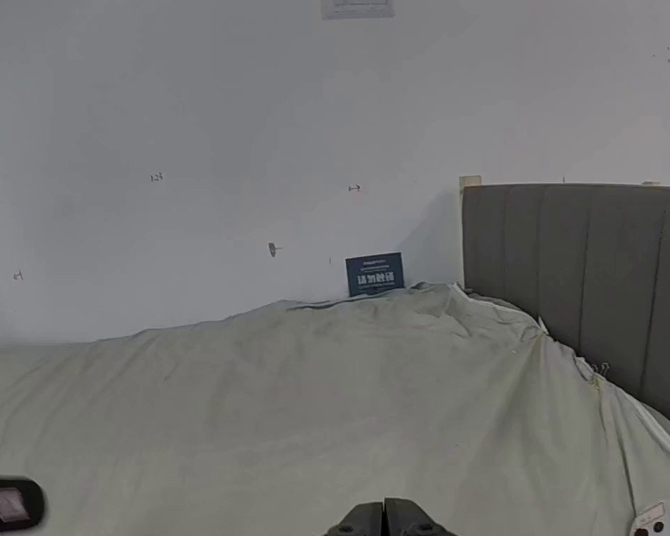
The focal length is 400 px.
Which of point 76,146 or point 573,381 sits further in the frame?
point 76,146

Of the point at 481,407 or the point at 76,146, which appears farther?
the point at 76,146

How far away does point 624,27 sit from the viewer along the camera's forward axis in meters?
1.13

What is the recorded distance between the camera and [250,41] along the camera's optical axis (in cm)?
113.3

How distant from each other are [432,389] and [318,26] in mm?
1124

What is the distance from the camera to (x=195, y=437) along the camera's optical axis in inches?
20.99

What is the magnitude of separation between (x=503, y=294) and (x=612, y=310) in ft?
1.31

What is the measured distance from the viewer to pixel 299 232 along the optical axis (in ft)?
4.08

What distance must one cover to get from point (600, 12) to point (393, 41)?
85.6 centimetres

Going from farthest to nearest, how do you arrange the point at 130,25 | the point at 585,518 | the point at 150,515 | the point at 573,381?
the point at 130,25
the point at 573,381
the point at 150,515
the point at 585,518

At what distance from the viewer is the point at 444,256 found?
127.4cm

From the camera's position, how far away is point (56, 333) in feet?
4.10

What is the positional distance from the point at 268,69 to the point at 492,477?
1213mm

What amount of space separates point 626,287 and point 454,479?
34.1 cm

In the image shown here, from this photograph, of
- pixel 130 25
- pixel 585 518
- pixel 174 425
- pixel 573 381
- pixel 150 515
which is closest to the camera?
pixel 585 518

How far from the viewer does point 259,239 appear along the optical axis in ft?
4.07

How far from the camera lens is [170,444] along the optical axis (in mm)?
523

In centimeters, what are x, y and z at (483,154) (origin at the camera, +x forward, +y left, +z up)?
(122.4, -47.2, 38.4)

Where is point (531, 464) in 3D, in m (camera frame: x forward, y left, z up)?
(0.367, -0.215, -0.214)

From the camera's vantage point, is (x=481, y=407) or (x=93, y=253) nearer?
(x=481, y=407)

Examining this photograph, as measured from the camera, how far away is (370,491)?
38.4 cm

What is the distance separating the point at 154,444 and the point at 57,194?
1.08m

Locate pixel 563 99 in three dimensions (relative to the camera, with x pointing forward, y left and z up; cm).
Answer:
(119.6, -77.8, 63.2)
